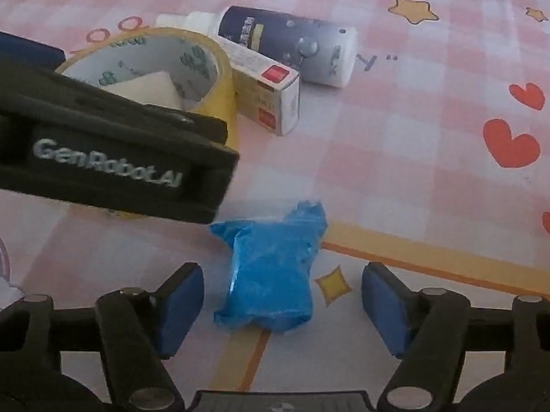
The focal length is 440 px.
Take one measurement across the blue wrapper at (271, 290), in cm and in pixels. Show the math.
Actual size ≈ 4.0 cm
Edge pixels: (268, 220), (273, 330)
Apparent size = √((273 − 268)² + (330 − 220)²) = 110 px
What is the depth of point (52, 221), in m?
0.184
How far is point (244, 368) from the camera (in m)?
0.145
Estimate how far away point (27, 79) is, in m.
0.089
